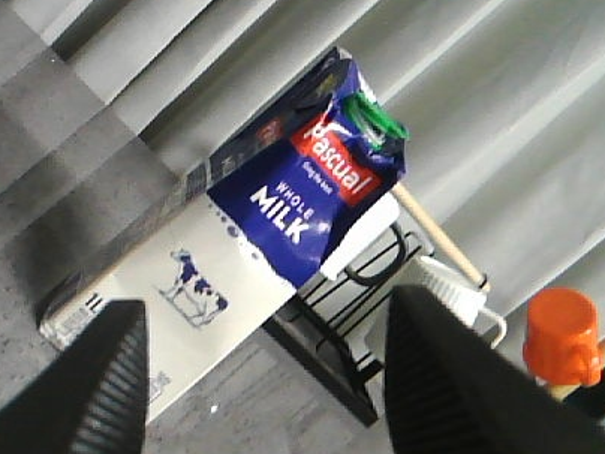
From the lens, the surface at (162, 327) is about 0.359 m away.
The front-to-back separation from the surface at (288, 325) back to the surface at (568, 234) is 0.153 m.
The 3D distance between the surface at (288, 325) and the surface at (162, 327) comes to 0.343 m.
The distance separating the surface at (568, 234) and the surface at (259, 364) is roughly 0.431 m.
The distance between the lens and the surface at (96, 241) is 0.485 m.
Measured in 3D, the distance from the surface at (96, 241) to the surface at (351, 188) is 0.207 m.
From the lens, the surface at (189, 86) is about 0.778 m away.
Between the surface at (259, 364) and the surface at (351, 188), the lens is nearest to the surface at (351, 188).
